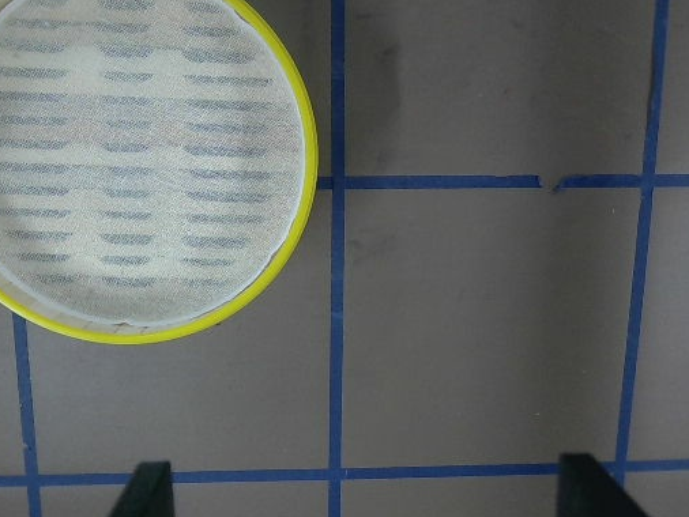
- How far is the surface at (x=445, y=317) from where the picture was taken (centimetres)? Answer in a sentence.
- As far as I can tell, the surface at (x=445, y=317) is 50.1 centimeters from the camera.
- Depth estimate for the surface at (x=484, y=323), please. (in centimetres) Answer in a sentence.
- The distance from the camera to the surface at (x=484, y=323) comes out to 50.4 centimeters.
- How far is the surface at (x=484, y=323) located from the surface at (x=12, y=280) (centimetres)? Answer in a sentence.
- The Euclidean distance from the surface at (x=484, y=323) to the surface at (x=12, y=280) measures 33.9 centimeters.
